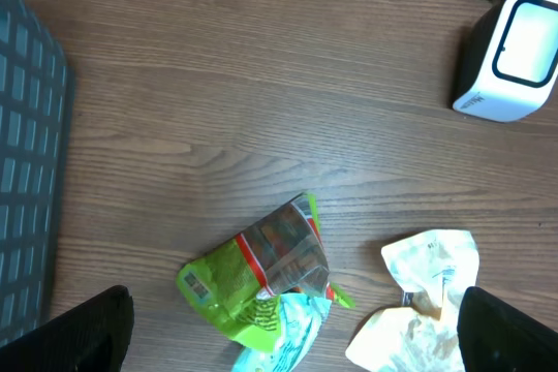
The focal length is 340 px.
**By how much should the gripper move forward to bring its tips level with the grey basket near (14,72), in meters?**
0.20

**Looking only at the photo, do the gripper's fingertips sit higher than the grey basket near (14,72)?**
no

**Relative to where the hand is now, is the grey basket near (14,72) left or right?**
left

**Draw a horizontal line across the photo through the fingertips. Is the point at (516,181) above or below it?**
above

